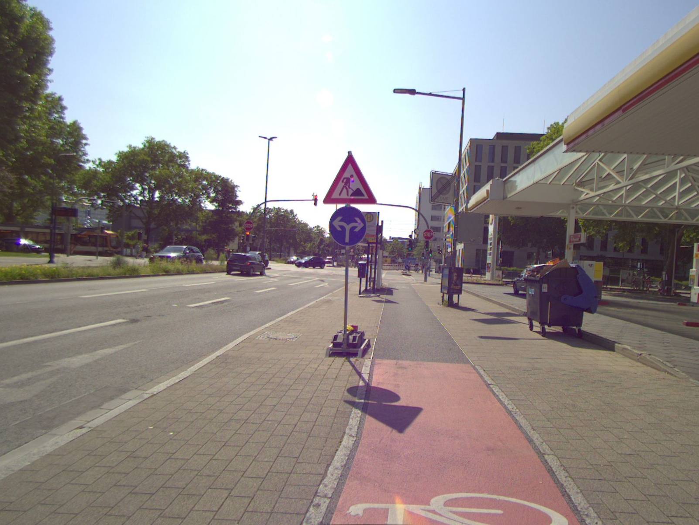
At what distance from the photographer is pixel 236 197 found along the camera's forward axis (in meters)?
78.2

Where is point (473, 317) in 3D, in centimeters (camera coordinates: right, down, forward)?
(318, 135, 1086)

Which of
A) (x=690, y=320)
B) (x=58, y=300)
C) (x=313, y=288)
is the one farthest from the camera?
(x=313, y=288)

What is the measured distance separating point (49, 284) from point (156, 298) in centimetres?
407

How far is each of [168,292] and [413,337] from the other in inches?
377

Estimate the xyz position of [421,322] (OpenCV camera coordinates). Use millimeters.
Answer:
(1664, 1326, 9792)

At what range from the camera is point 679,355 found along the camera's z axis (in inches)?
283

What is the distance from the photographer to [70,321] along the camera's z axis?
26.9ft

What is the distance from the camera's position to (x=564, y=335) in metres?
8.48

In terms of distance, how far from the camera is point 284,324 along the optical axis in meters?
8.94

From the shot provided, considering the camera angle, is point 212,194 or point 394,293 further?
point 212,194

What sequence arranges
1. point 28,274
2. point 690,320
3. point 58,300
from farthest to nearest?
point 28,274
point 690,320
point 58,300

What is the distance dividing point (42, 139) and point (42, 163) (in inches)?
113

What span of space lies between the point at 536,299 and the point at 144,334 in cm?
771

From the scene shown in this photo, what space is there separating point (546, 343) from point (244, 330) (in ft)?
17.9

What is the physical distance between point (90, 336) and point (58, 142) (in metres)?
52.8

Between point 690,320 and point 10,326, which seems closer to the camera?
point 10,326

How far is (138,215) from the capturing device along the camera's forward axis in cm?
7513

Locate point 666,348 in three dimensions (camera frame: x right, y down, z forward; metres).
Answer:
(5.93, 1.53, 7.80)

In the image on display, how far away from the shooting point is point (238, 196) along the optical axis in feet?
260

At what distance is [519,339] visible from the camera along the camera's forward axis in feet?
25.7

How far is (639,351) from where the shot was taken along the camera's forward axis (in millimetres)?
6679
